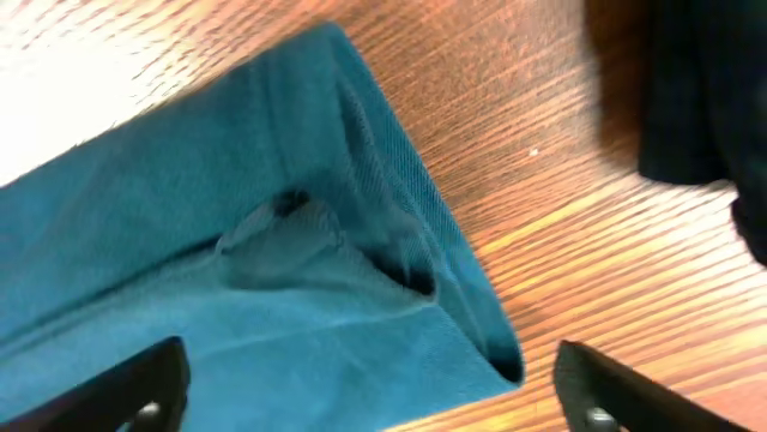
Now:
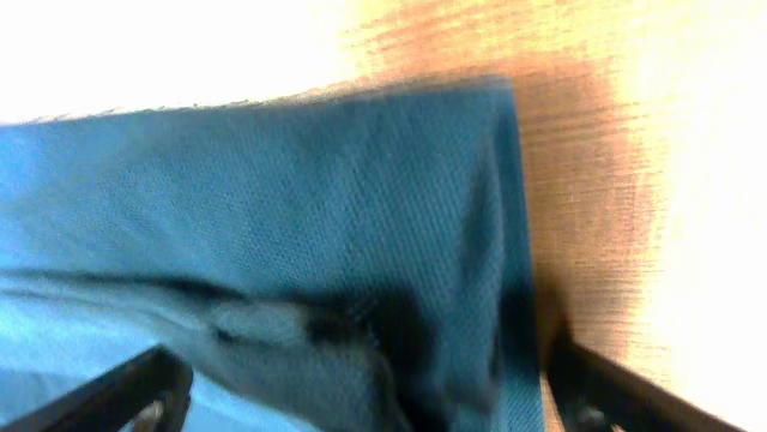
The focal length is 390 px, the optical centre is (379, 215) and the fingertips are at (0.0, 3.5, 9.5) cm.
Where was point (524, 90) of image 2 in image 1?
[345, 17]
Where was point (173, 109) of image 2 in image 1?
[97, 136]
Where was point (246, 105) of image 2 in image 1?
[156, 106]
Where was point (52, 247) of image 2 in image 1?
[60, 284]
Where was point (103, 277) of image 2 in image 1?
[115, 286]
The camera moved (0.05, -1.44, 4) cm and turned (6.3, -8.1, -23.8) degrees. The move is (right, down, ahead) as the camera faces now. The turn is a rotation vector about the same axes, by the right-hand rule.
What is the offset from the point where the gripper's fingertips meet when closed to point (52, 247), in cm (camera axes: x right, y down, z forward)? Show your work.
In image 1: (60, 284)
Lens distortion: small
Corrected for the turn = (60, 284) rotated by (-6.3, 8.1, 23.8) degrees = (131, 206)
Parallax in x = 131 - 52 = 79 px
Pixels from centre = 131 - 379 = -248 px
Depth = (focal length * move right - pixels from centre * move ahead) / parallax = (390 * 0.05 - (-248) * 4) / 79 = (19.5 - (-992)) / 79 = 1011.5 / 79 = 12.8 cm
Right of the camera: about -10.9 cm
Down from the camera: about 1.1 cm
From the fingertips = (right, down, depth) - fingertips = (-10.9, 1.1, 12.8) - (0.0, 3.5, 9.5) = (-10.9, -2.4, 3.3) cm
Between the fingers? no
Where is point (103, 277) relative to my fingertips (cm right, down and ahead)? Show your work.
In image 1: (115, 286)
Lens distortion: small
Corrected for the turn = (115, 286) rotated by (-6.3, 8.1, 23.8) degrees = (172, 227)
Parallax in x = 172 - 103 = 69 px
Pixels from centre = 172 - 379 = -207 px
Depth = (focal length * move right - pixels from centre * move ahead) / parallax = (390 * 0.05 - (-207) * 4) / 69 = (19.5 - (-828)) / 69 = 847.5 / 69 = 12.3 cm
Right of the camera = (x - centre x) * depth / focal length = (103 - 379) * 12.3 / 390 = -8.7 cm
Down from the camera = (y - centre y) * depth / focal length = (277 - 215) * 12.3 / 390 = 2.0 cm
From the fingertips = (right, down, depth) - fingertips = (-8.7, 2.0, 12.3) - (0.0, 3.5, 9.5) = (-8.7, -1.5, 2.8) cm
Between the fingers? no
